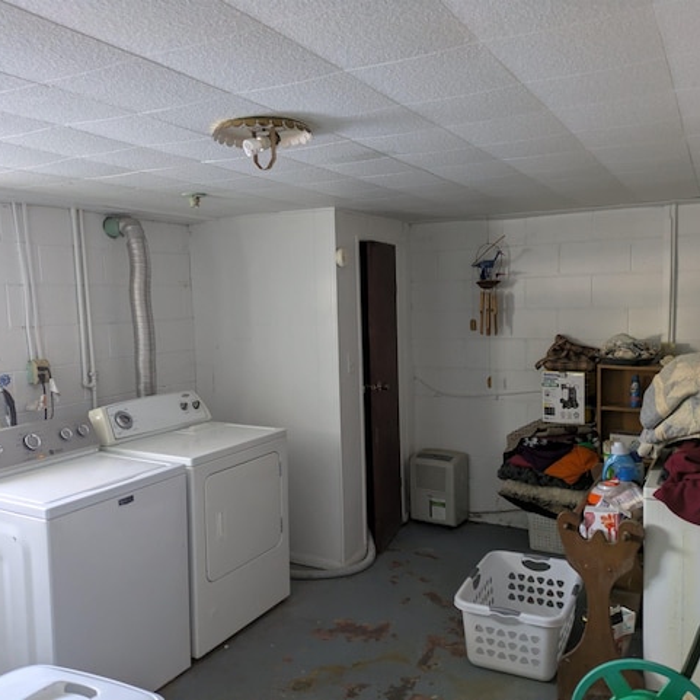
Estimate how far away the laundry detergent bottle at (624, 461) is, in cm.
254.3
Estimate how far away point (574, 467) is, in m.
3.611
